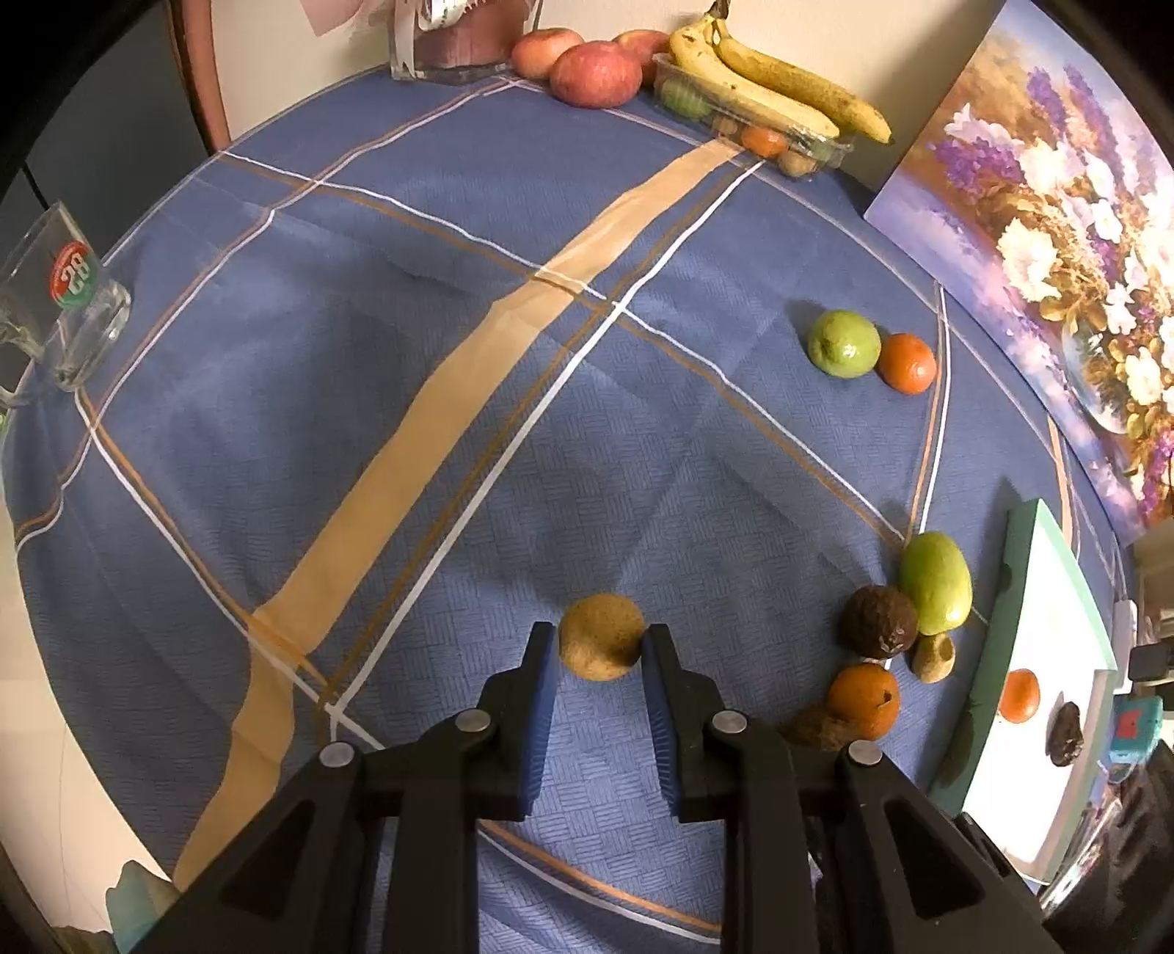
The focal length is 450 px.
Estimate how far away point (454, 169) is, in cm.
21.2
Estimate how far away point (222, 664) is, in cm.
12.5
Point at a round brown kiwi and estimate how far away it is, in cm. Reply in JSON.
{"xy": [602, 635], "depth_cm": 11.9}
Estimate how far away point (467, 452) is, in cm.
16.7
